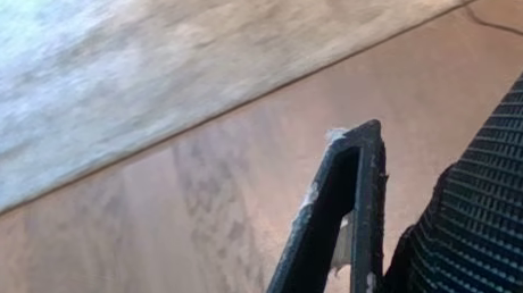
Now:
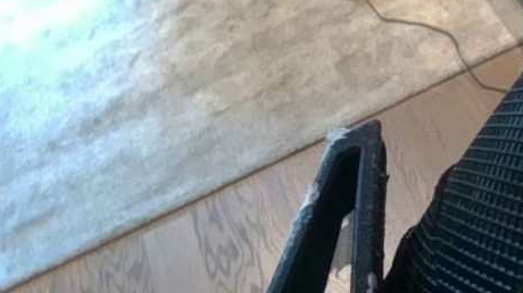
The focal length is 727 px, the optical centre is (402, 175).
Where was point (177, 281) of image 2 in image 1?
[156, 216]
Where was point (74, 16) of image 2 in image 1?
out of view
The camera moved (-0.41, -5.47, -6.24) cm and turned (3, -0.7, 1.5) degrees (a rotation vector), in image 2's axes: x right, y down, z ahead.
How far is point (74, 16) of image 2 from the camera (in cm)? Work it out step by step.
In image 1: out of view, so can't triangulate
Depth by eye ≈ 241.8 cm
